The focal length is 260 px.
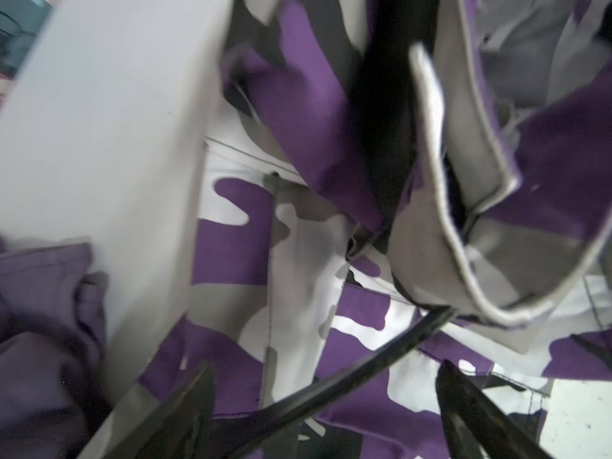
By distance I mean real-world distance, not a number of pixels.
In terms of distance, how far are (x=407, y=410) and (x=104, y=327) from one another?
258 millimetres

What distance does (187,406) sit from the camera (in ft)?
0.261

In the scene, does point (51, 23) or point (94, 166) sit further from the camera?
point (51, 23)

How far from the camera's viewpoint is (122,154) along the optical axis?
0.835 ft

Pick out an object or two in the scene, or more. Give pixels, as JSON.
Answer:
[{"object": "dark strap", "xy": [357, 372]}]

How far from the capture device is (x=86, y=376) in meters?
0.224

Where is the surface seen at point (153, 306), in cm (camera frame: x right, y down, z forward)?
(-13.3, 6.3, 23.9)

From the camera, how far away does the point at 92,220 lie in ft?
0.841

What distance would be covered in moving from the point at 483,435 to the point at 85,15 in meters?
0.422

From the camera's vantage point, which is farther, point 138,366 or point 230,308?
point 138,366

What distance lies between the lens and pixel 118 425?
19.1 cm

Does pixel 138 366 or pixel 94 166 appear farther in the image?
pixel 94 166

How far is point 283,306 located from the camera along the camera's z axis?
16.8 centimetres

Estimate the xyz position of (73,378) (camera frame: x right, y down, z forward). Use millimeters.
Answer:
(-175, 106, 212)

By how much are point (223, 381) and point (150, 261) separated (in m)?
0.138

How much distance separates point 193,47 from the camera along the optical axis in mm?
246

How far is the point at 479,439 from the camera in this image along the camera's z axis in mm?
68

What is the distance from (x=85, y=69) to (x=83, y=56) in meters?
0.013
